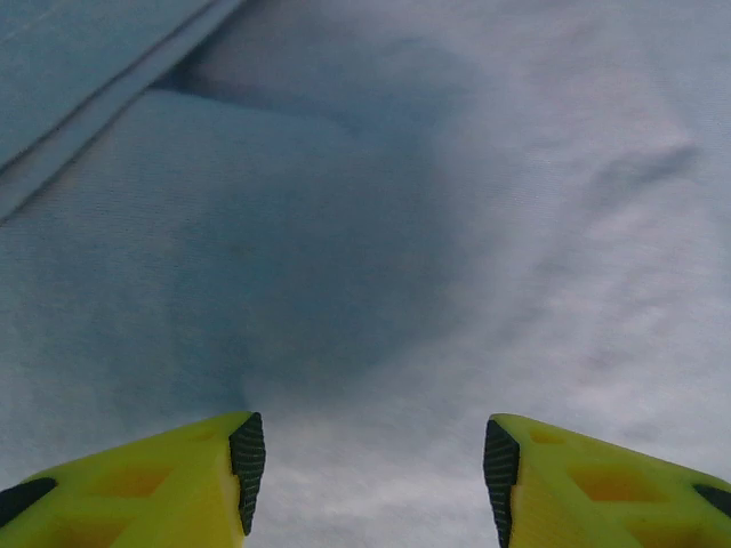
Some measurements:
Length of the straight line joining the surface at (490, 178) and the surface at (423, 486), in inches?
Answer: 3 in
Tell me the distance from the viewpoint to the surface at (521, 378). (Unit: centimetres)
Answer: 13 cm
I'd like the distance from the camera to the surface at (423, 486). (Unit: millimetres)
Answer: 123 mm
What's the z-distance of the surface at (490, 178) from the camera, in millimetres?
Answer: 122 mm
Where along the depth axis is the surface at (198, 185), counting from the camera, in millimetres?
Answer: 101 mm
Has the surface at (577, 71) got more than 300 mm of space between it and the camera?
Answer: no
